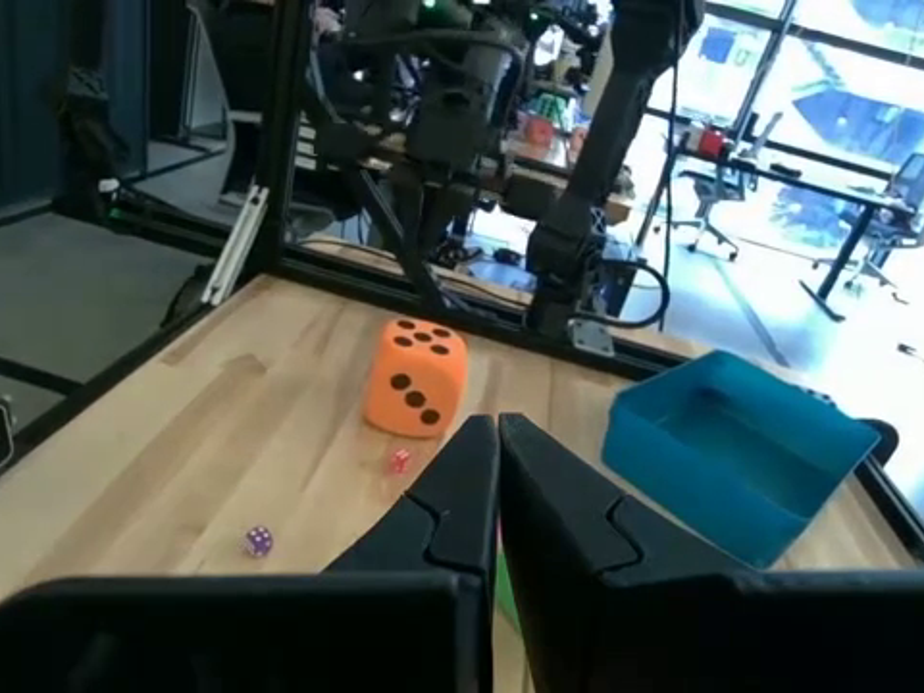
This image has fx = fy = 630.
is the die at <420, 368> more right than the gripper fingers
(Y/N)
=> N
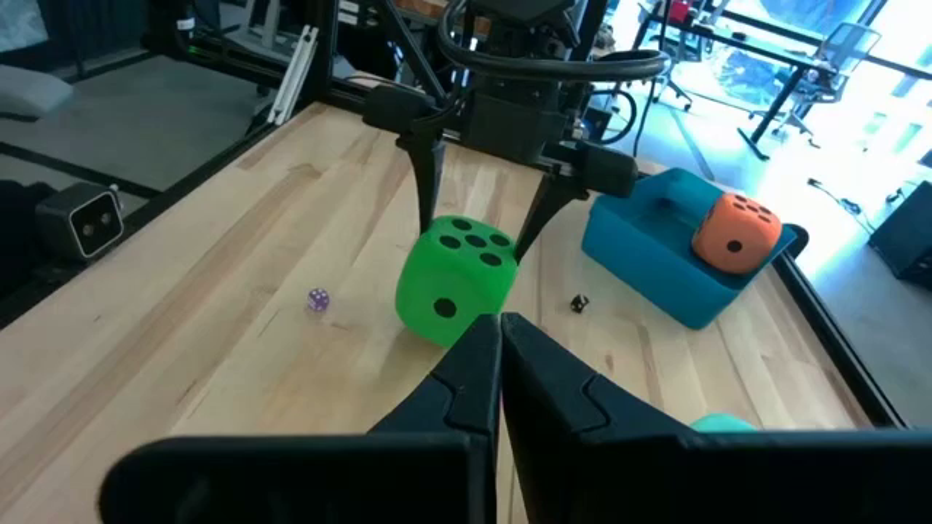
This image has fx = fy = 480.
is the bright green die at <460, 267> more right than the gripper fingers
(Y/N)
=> N
